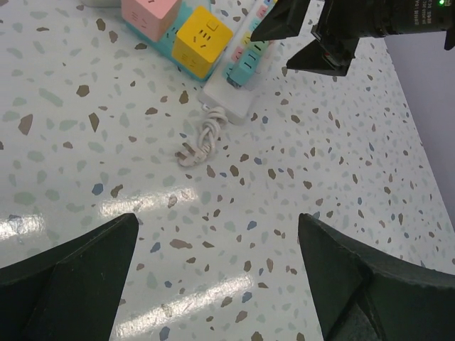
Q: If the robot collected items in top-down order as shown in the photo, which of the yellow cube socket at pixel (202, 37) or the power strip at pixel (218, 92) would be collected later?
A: the power strip
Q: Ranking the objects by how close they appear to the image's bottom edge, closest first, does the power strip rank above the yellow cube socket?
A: yes
